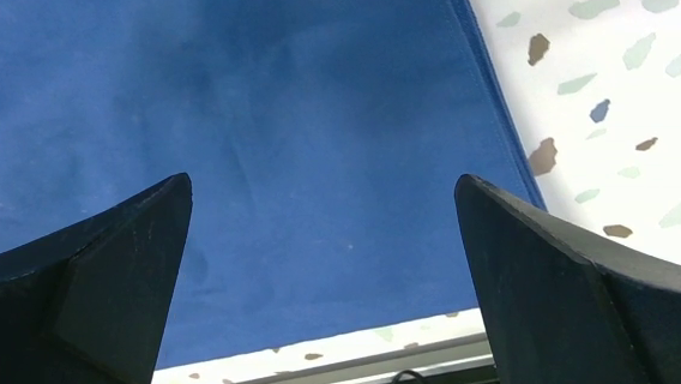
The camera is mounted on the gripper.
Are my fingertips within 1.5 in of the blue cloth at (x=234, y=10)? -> no
